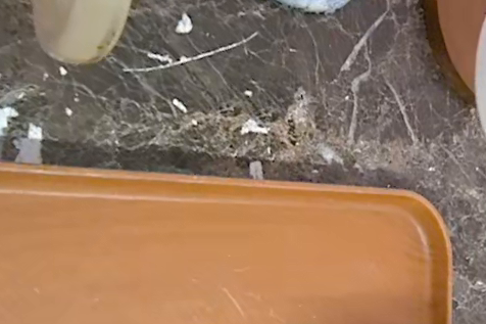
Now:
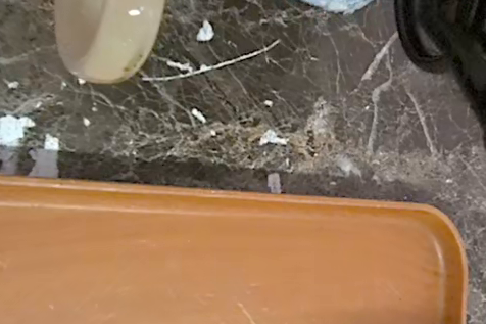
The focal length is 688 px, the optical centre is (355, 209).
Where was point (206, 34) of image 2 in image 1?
[185, 26]
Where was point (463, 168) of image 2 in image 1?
[445, 156]
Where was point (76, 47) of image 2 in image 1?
[51, 31]
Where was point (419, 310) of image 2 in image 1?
[404, 295]
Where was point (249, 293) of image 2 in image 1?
[234, 279]
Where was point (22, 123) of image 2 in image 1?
[6, 113]
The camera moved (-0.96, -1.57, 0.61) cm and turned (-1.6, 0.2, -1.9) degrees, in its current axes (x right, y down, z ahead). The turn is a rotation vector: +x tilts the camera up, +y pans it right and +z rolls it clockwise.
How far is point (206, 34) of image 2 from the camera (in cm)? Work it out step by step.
Match in image 1: (185, 26)
Lens distortion: small, but non-square pixels can throw off triangulation
Depth ≈ 28.9 cm
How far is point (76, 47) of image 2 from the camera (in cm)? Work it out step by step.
Match in image 1: (51, 31)
Lens distortion: small, but non-square pixels can throw off triangulation
Depth ≈ 19.9 cm
